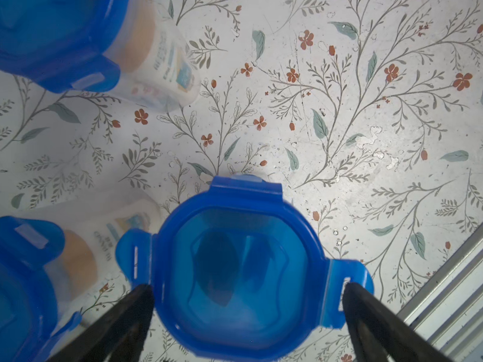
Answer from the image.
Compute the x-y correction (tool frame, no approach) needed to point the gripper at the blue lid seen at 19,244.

left: 4.9 in, up: 0.4 in

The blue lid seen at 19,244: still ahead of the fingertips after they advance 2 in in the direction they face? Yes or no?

no

